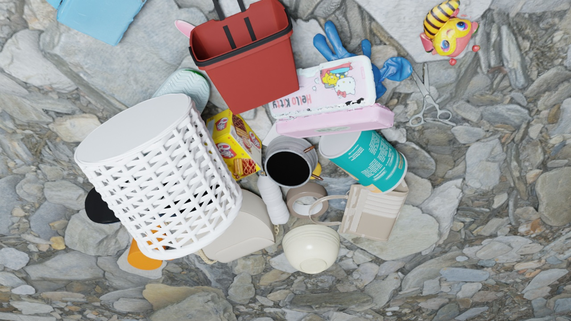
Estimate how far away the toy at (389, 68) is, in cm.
66.1
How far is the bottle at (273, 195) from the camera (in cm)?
88.0
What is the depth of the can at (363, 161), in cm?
77.5
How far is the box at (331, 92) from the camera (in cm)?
67.3
